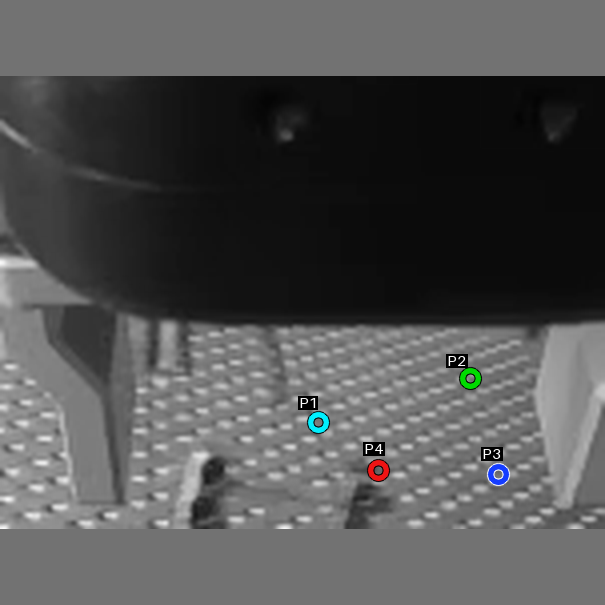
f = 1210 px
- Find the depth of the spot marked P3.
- 58.0 cm
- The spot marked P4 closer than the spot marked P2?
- yep
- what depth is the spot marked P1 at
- 58.1 cm
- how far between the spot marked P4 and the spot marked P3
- 6.5 cm
